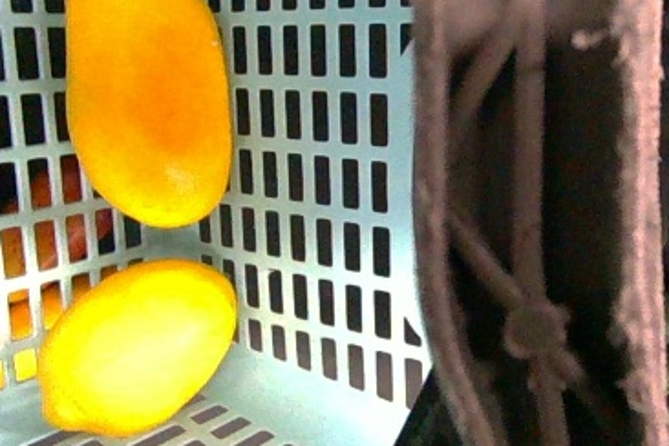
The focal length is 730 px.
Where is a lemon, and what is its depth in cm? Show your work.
Location: (145, 340)
Endpoints: (83, 296), (187, 399)
Size in the image = sqrt((187 - 83)^2 + (399 - 296)^2) = 146 px
Actual size: about 6.1 cm
Distance = focal length * actual size / size in the image = 730 * 6.1 / 146 = 30.5 cm
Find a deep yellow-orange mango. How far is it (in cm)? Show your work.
Location: (145, 50)
Endpoints: (67, 88), (226, 84)
Size in the image = sqrt((226 - 67)^2 + (88 - 84)^2) = 159 px
Actual size: about 6.1 cm
Distance = focal length * actual size / size in the image = 730 * 6.1 / 159 = 28.0 cm
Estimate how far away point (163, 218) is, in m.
0.296
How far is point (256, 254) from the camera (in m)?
0.330
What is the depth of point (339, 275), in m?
0.302
